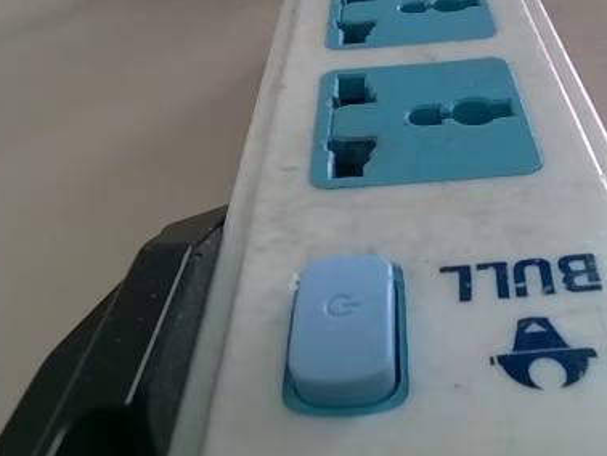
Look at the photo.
Of the point at x=162, y=244 and the point at x=601, y=12, the one with the larger depth is the point at x=601, y=12.
The extra depth of the point at x=283, y=92 over the point at x=273, y=321 is 4 centimetres.
Looking at the point at x=598, y=12 and the point at x=477, y=143, the one further back is the point at x=598, y=12.
